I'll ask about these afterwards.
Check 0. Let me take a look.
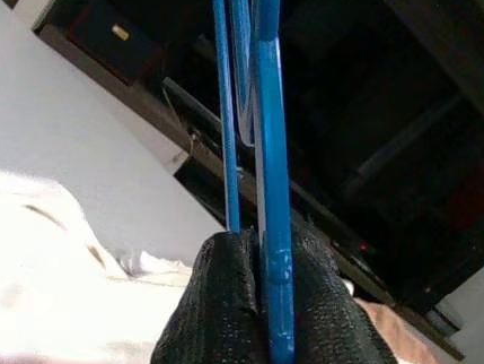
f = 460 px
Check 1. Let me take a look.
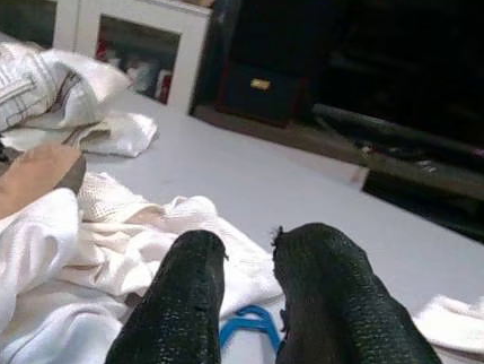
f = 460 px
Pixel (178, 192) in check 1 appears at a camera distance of 50.1 centimetres.
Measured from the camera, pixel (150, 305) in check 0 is 22.6 centimetres away.
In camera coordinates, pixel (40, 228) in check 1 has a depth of 20.9 centimetres.
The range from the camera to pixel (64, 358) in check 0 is 18.2 centimetres.
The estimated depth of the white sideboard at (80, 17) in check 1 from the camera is 123.6 centimetres.
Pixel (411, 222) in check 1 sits 62.5 centimetres from the camera.
